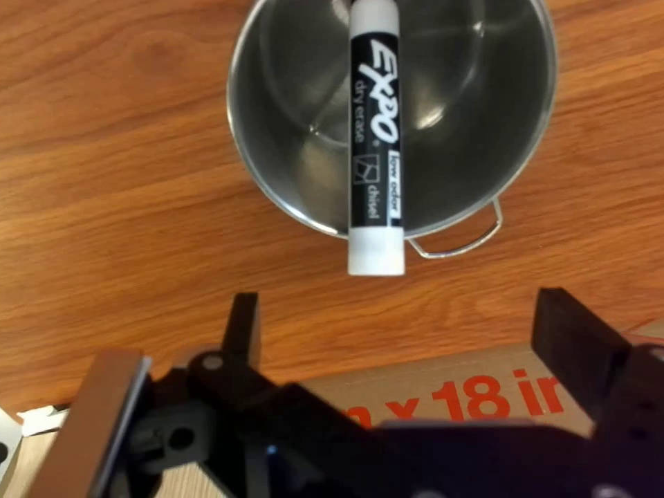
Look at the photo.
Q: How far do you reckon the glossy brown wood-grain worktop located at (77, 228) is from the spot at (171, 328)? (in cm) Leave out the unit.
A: 8.4
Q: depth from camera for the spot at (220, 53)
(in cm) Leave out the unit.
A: 21.2
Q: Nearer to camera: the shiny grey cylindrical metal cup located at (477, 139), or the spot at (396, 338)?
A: shiny grey cylindrical metal cup located at (477, 139)
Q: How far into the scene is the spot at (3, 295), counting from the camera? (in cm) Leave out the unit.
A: 29.3
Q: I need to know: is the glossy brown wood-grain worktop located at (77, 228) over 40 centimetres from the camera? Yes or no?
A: no
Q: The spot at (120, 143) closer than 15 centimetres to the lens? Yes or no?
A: no
